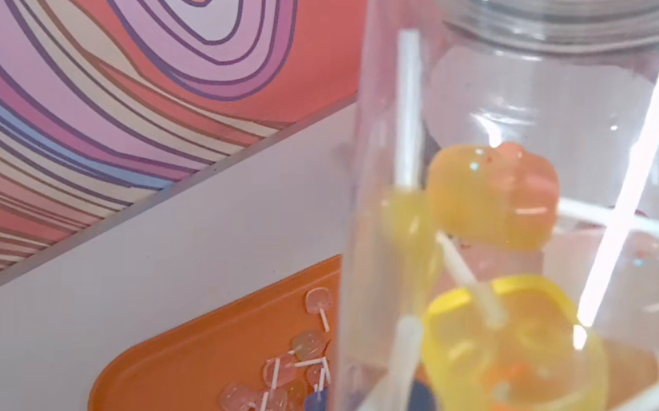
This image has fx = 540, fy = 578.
1. What is the distance between the camera and the spot at (291, 33)? A rough figure will do.
roughly 616 mm
2. How do the spot at (232, 147) and the spot at (339, 227) compare, which is closer to the camera?
the spot at (339, 227)
3. Report the depth value at the spot at (74, 12). A rough figure will do.
roughly 505 mm
4. So which is further, the spot at (223, 148) or the spot at (297, 282)?
the spot at (223, 148)
5. what depth is the spot at (144, 227) at
A rough figure will do.
roughly 548 mm
6. What's the straight distance from the spot at (339, 227) over to the spot at (291, 33)? A rough figure will do.
roughly 223 mm
